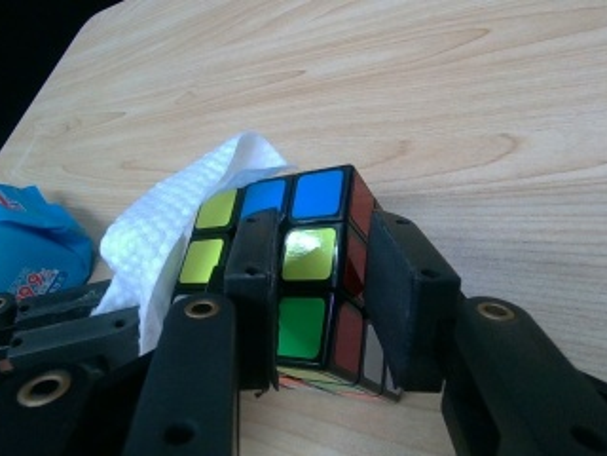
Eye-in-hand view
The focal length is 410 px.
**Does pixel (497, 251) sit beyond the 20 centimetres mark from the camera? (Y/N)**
N.

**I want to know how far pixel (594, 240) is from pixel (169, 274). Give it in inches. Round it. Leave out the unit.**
5

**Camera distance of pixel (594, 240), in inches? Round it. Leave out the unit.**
5

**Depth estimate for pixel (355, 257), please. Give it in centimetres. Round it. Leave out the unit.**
10

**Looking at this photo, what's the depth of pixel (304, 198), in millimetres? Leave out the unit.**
104

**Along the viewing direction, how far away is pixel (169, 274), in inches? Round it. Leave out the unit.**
4

